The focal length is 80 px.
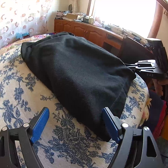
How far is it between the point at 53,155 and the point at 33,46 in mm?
258

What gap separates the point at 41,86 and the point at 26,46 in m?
0.173

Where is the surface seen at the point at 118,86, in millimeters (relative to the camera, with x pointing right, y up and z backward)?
(70, -3, -157)

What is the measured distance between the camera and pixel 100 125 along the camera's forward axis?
99 millimetres

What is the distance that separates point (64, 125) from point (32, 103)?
6.4 cm

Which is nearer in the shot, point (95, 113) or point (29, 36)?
point (95, 113)

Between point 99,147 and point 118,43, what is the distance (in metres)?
1.213

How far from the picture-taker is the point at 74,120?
0.114 m

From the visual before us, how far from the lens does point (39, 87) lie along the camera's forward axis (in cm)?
13.8

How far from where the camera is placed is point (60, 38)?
218 millimetres

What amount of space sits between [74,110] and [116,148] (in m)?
0.092

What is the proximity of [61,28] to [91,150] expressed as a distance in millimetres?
1975

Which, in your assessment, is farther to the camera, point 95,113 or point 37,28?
point 37,28

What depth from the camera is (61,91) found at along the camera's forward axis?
0.124 metres

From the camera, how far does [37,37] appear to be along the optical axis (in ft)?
3.093

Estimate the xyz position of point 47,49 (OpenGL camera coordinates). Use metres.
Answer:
(-0.082, 0.081, -0.167)

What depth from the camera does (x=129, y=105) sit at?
6.01 inches

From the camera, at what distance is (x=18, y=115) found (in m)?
0.092

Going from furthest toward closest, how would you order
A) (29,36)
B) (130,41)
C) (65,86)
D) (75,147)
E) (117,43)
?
(29,36)
(117,43)
(130,41)
(65,86)
(75,147)

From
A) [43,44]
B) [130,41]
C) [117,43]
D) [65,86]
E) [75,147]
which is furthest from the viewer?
[117,43]

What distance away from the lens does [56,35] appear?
0.261m

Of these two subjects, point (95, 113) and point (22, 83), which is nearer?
point (95, 113)

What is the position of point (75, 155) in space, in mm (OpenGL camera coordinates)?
(-8, -94, -79)
